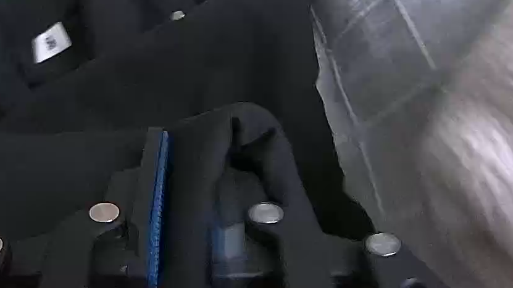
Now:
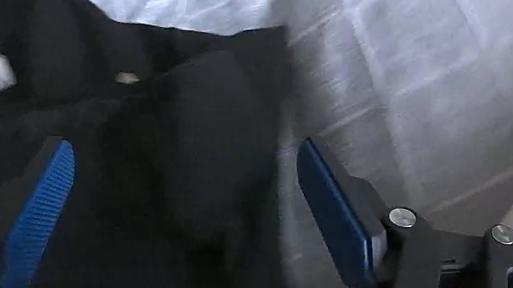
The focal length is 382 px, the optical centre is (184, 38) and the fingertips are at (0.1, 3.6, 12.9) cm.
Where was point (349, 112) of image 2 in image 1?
[366, 4]
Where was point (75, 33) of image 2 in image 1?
out of view
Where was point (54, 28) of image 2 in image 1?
out of view
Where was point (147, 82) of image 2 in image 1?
[195, 11]
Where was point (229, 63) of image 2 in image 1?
out of view
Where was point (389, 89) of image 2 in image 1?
out of view
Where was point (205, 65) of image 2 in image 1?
out of view
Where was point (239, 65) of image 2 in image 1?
out of view
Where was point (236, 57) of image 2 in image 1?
out of view
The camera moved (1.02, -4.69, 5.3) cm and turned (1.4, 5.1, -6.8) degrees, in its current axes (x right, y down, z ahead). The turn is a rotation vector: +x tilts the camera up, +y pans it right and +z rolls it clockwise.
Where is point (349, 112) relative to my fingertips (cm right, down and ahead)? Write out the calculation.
Same point in image 1: (366, 4)
Lens distortion: too large to triangulate
Depth ≈ 20.5 cm
Right of the camera ≈ 9.6 cm
Down from the camera ≈ 4.3 cm
Offset = (right, down, depth) − fingertips = (9.6, 4.3, 20.5) − (0.1, 3.6, 12.9) = (9.5, 0.7, 7.6) cm
Is that point where the fingertips would close? no
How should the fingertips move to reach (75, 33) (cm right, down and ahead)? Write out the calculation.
Same point in image 1: out of view, so can't triangulate
Depth ≈ 33.7 cm
Right of the camera ≈ -10.0 cm
Down from the camera ≈ -0.4 cm
Offset = (right, down, depth) − fingertips = (-10.0, -0.4, 33.7) − (0.1, 3.6, 12.9) = (-10.1, -4.0, 20.8) cm
Is that point where the fingertips would close? no
